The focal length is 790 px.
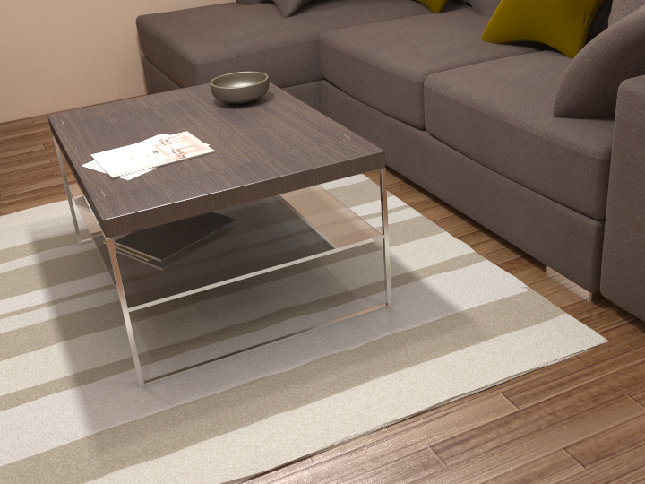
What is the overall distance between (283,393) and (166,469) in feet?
1.33

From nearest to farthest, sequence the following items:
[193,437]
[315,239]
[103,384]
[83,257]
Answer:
[193,437] < [103,384] < [315,239] < [83,257]

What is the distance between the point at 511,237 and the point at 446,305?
1.38 ft

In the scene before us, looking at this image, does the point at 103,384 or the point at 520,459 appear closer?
the point at 520,459

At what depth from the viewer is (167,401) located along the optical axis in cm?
229

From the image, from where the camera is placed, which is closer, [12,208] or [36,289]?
[36,289]

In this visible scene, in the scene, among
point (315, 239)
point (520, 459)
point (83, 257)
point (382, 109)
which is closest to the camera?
point (520, 459)

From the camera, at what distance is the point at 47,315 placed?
277 cm

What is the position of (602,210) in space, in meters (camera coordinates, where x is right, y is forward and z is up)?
(0.85, 2.41, 0.10)

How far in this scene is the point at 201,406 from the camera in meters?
2.26

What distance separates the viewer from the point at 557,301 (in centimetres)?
261

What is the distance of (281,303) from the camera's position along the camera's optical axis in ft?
8.94

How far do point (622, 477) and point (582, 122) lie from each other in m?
1.12

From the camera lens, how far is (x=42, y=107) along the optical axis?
4.97 m

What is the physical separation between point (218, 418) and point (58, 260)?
1.27 metres

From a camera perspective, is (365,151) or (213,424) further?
(365,151)

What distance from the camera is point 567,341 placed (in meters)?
2.41

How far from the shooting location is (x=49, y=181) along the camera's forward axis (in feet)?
12.9

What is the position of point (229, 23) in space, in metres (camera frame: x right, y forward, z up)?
(-0.49, 4.15, 1.15)

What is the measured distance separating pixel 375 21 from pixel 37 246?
6.67ft

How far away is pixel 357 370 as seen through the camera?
235 centimetres

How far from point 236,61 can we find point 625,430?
2550 millimetres

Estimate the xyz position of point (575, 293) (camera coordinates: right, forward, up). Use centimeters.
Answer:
(84, 265, -17)
